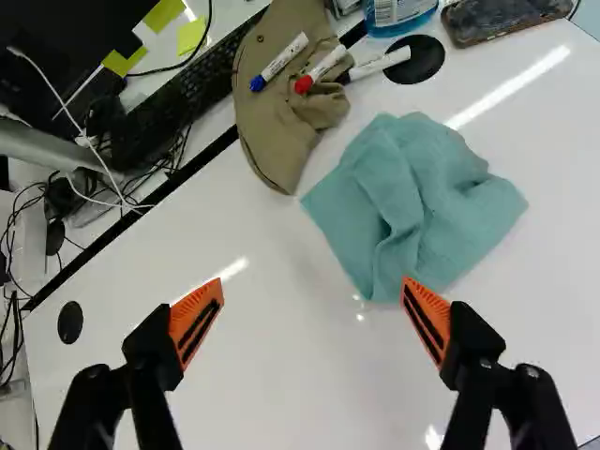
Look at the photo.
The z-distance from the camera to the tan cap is 37.1 centimetres.
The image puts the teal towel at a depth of 26.5 centimetres.
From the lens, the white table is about 31.4 centimetres away.
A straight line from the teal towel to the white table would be 29.8 centimetres long.
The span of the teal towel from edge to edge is 21.4 centimetres.
